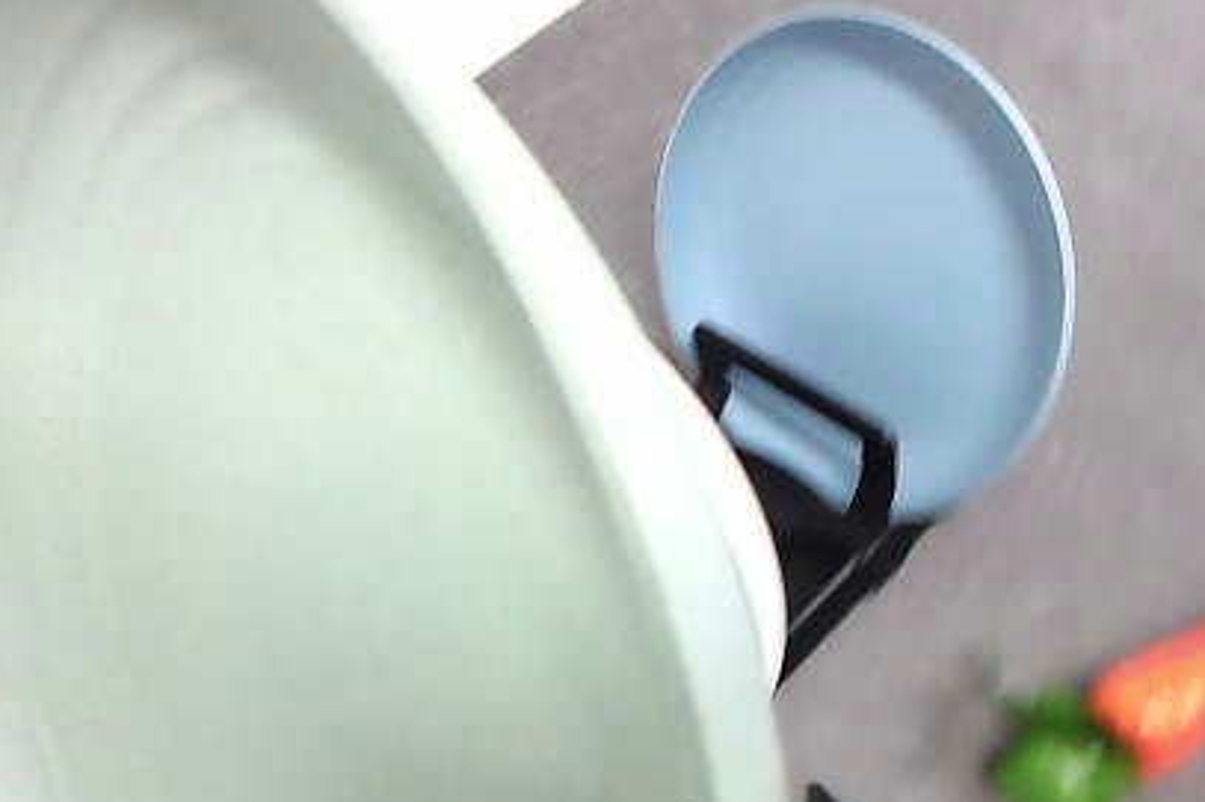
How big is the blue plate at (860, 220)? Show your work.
True size ≈ 18.7 cm
Edge pixels: (686, 106), (1059, 379)
Size in the image = sqrt((1059 - 686)^2 + (379 - 106)^2) = 462 px
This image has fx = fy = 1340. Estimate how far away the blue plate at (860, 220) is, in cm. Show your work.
Depth = focal length * true size / size in the image = 1340 * 18.7 / 462 = 54.2 cm
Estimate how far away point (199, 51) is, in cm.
14.7
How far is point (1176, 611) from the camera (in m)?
0.547
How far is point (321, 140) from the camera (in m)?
0.146
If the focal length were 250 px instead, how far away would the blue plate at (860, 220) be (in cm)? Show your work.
Depth = focal length * true size / size in the image = 250 * 18.7 / 462 = 10.1 cm
